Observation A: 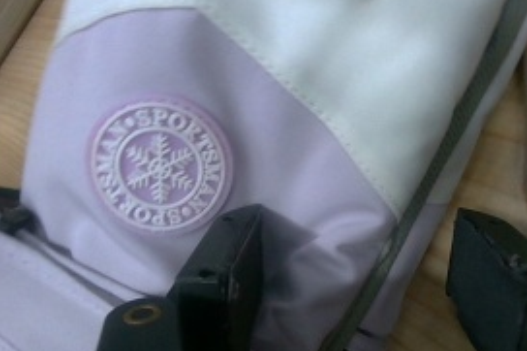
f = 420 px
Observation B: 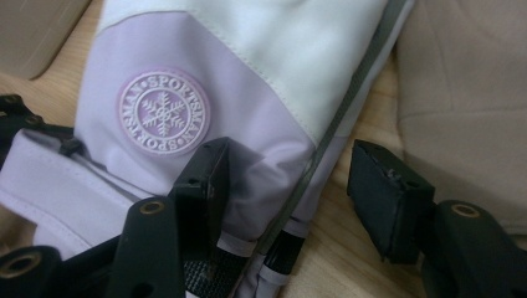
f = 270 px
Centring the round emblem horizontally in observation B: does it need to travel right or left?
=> Right
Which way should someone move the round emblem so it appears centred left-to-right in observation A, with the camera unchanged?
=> Right
